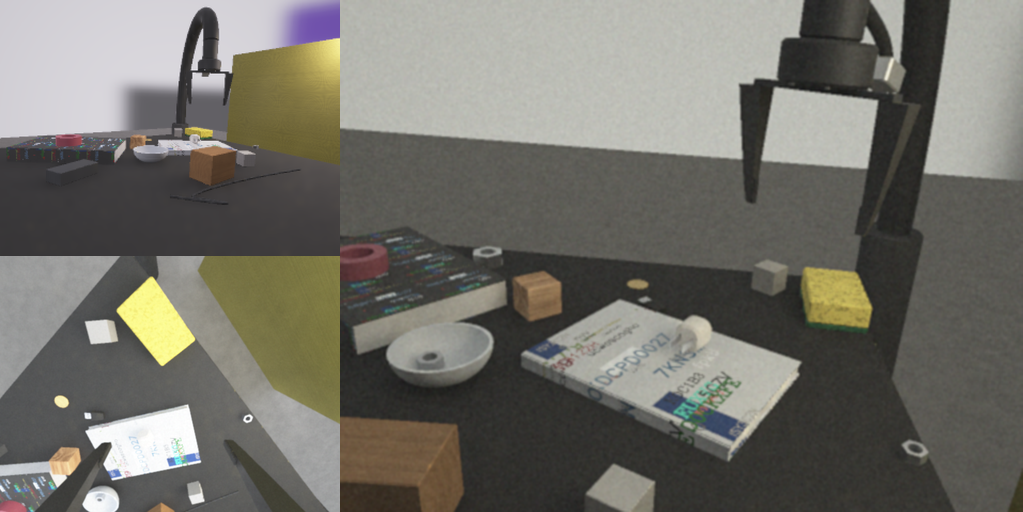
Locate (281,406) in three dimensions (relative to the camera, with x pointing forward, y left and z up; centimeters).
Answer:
(106.0, -84.5, -17.7)

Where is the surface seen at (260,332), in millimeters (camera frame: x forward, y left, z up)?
(662, -425, 237)

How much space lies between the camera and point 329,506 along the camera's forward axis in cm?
149.0

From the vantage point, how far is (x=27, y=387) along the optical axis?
254mm

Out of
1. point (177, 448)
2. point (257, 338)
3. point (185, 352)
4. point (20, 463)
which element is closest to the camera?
point (185, 352)

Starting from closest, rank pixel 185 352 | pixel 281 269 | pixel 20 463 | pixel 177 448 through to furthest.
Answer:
1. pixel 185 352
2. pixel 177 448
3. pixel 20 463
4. pixel 281 269

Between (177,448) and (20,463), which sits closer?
(177,448)

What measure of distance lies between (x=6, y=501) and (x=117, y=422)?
311 millimetres

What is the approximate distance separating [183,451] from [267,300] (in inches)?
22.07

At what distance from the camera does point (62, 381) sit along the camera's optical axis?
252 mm

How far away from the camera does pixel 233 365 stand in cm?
94.5

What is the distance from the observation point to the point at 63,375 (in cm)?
24.9

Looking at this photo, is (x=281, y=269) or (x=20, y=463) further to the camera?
(x=281, y=269)

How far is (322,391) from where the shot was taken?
22.42 inches

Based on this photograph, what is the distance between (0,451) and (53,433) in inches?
4.39

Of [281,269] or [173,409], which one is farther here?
[281,269]

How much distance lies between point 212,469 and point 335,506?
2316 millimetres

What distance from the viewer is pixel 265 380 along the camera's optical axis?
0.985 metres

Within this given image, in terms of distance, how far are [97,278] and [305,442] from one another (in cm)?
192.4

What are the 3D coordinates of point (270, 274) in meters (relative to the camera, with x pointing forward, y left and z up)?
(0.409, -0.291, 0.316)

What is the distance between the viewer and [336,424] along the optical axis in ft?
3.693

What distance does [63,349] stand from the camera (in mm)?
233

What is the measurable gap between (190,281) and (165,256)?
0.176 m
